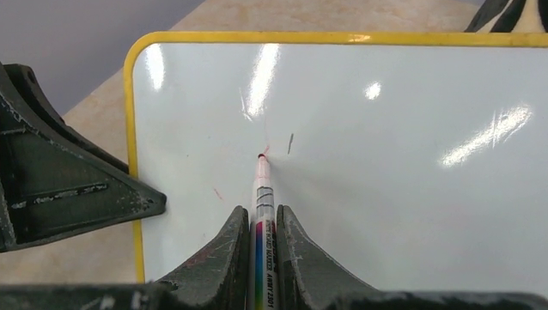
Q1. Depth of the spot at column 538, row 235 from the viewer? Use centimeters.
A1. 16.5 centimetres

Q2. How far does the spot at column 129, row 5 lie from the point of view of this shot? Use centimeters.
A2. 65.4 centimetres

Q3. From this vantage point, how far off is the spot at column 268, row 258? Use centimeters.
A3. 11.5 centimetres

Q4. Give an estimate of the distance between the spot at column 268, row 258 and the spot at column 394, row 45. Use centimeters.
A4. 11.4 centimetres

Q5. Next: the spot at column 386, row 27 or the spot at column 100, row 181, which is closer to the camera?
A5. the spot at column 100, row 181

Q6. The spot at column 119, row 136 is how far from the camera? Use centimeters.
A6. 52.7 centimetres

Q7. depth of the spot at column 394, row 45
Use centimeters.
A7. 17.0 centimetres

